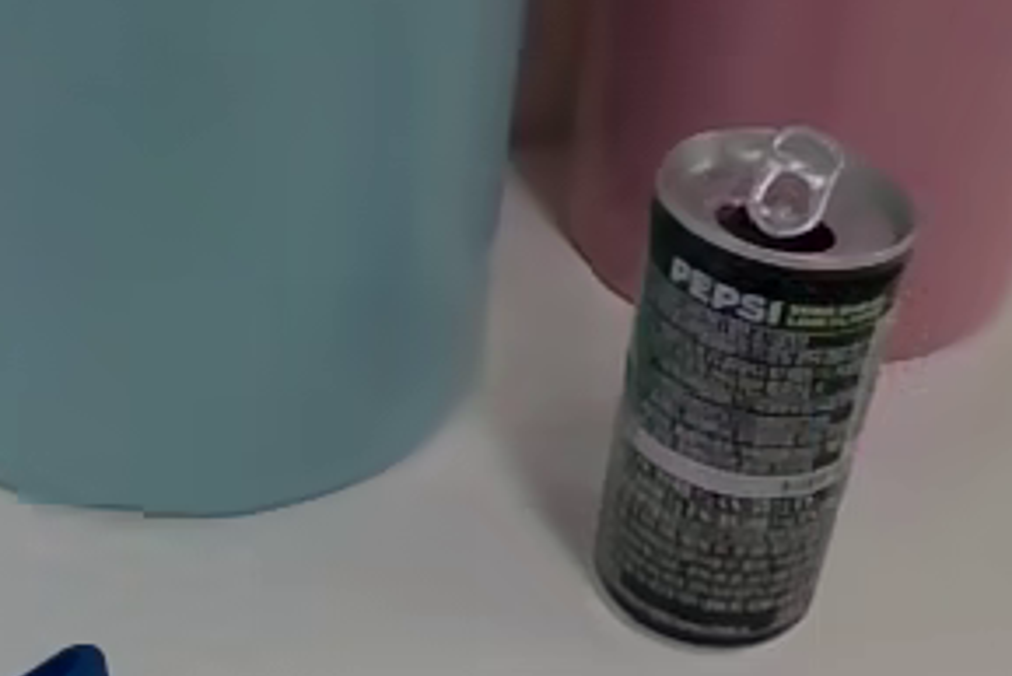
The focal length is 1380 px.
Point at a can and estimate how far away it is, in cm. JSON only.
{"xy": [768, 299], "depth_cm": 25.5}
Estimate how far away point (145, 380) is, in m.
0.293
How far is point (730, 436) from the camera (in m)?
0.272
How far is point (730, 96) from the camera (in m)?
0.368
